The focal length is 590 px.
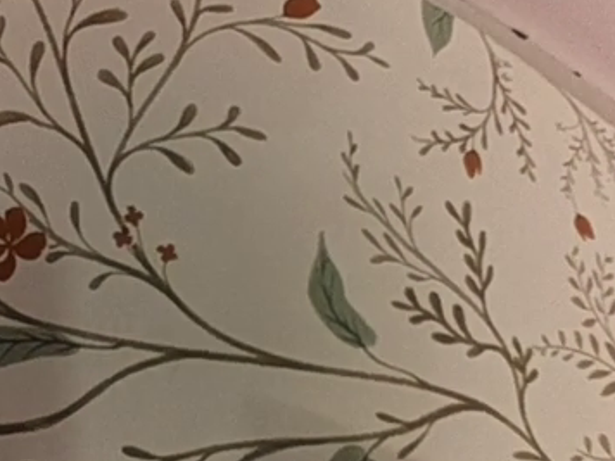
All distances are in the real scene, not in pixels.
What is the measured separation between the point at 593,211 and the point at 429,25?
7.5 cm

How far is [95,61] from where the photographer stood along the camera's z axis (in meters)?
0.127

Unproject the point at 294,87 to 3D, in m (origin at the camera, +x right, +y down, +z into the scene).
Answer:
(-0.003, -0.035, 0.142)

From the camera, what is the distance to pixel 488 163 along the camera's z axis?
15.8cm

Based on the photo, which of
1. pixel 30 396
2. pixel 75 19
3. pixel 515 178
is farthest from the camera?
pixel 515 178

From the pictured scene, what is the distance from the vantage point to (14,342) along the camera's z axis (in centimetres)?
10.8

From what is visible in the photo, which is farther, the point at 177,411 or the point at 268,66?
the point at 268,66

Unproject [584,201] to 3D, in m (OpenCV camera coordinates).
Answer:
(0.086, -0.010, 0.169)

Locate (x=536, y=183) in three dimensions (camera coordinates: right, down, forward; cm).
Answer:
(6.7, -1.4, 16.3)

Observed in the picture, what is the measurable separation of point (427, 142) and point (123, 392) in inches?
3.84

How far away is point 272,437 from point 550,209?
10.3 centimetres

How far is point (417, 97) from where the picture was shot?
0.507 feet

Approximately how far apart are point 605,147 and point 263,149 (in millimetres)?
118

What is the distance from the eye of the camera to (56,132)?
0.120 metres

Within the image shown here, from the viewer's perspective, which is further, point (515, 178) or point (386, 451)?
point (515, 178)

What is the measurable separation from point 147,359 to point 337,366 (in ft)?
0.139

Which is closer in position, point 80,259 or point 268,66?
point 80,259

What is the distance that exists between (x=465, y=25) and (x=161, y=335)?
0.125 meters

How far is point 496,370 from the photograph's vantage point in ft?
0.476

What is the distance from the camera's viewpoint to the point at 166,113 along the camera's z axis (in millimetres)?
130

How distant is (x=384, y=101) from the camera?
5.93 inches

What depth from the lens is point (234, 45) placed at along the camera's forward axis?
0.458 feet

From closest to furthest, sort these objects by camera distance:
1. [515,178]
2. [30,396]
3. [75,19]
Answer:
[30,396] → [75,19] → [515,178]
